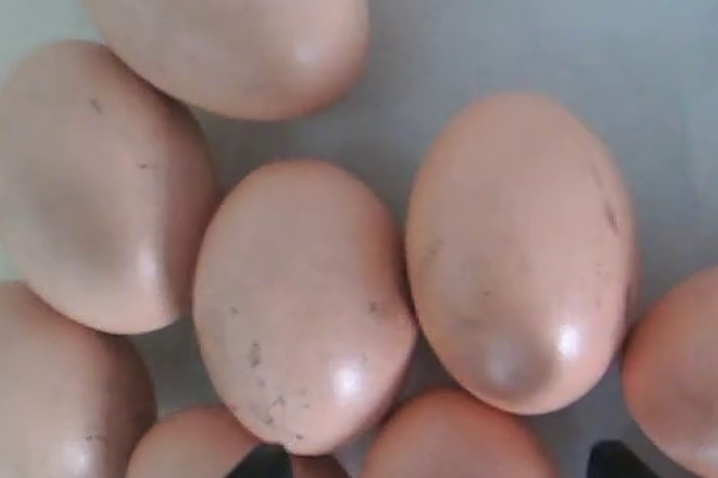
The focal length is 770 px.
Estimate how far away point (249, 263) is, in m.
0.13
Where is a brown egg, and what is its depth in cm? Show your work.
Location: (97, 162)
Edges: (62, 311), (127, 67)
Span in the image = √((127 − 62)² + (311 − 67)²) = 253 px
Real span ≈ 4.8 cm
Depth = focal length × real span ÷ span in the image = 770 × 4.8 ÷ 253 = 14.6 cm
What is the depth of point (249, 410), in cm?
13.8
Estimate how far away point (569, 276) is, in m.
0.12
